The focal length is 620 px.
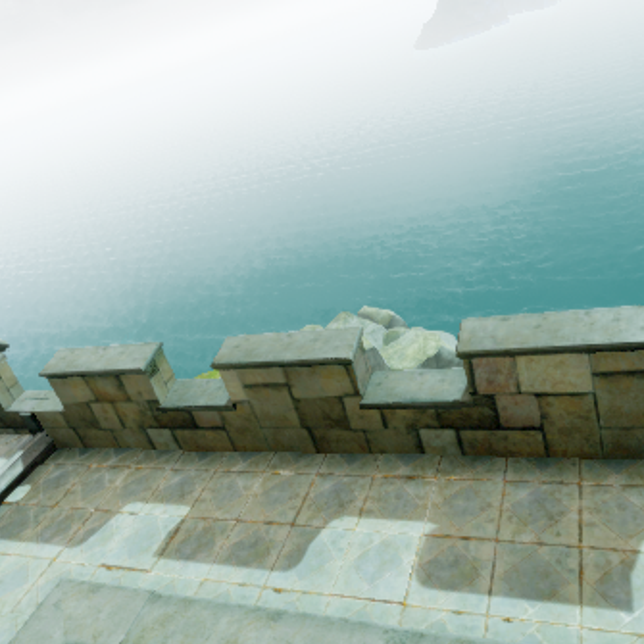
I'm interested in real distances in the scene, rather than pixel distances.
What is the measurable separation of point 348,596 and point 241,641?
141 cm

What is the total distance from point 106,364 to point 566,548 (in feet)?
24.8

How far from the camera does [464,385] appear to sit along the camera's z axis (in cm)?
845

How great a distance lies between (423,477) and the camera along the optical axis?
865 cm

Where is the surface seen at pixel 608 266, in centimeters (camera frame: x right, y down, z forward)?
(2835, -551, 6061)

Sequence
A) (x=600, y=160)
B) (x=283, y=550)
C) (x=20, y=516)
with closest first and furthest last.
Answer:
(x=283, y=550) → (x=20, y=516) → (x=600, y=160)

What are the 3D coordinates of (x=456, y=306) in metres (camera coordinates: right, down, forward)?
(12.21, -1.39, 55.61)

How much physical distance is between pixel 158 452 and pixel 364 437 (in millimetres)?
4045

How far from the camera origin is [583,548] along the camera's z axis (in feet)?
22.9

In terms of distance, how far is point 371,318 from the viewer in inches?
1453

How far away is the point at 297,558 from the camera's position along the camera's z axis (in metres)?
8.08

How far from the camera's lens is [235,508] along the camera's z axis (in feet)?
30.3

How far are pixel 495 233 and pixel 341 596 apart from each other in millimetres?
73019

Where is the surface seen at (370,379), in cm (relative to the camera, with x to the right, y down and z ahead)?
(72, 86, 918)

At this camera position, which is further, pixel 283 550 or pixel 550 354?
pixel 283 550

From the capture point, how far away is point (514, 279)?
56029mm

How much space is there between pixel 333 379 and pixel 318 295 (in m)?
59.9

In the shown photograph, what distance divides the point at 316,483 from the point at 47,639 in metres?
3.88

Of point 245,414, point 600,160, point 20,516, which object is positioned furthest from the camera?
point 600,160

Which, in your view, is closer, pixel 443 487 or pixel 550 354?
pixel 550 354

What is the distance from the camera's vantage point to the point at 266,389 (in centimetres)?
943

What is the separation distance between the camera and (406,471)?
8.84 metres

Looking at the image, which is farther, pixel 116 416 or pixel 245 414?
pixel 116 416
